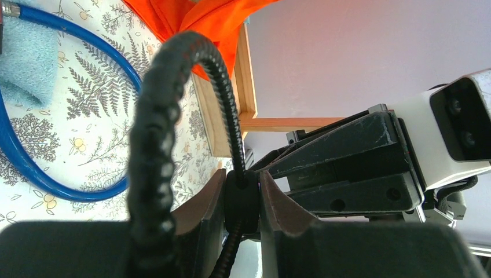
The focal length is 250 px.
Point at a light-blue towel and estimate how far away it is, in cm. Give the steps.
Location: (29, 56)
Edges: (24, 105), (33, 23)
Apparent size = √((33 − 24)² + (105 − 23)²) = 82 px
Physical size ≈ 7.0 cm
Distance from the camera = focal length × physical size / apparent size = 250 × 7.0 / 82 = 21.3 cm
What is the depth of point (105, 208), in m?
0.30
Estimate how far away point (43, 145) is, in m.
0.23
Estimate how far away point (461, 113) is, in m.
0.13
